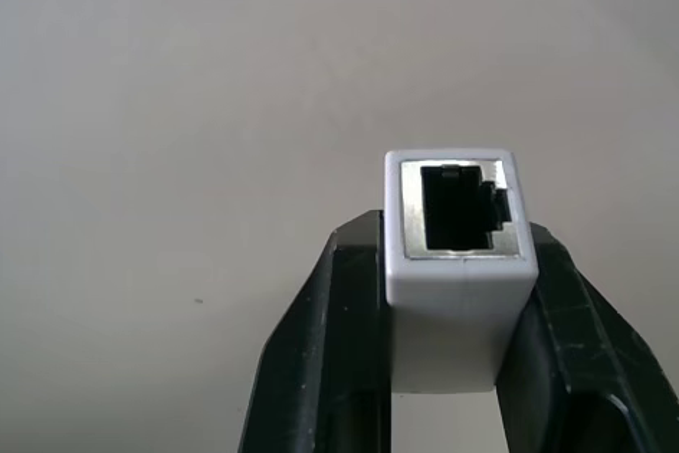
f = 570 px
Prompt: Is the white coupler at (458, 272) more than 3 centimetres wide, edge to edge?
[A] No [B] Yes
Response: A

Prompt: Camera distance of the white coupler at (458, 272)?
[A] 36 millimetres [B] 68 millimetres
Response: B

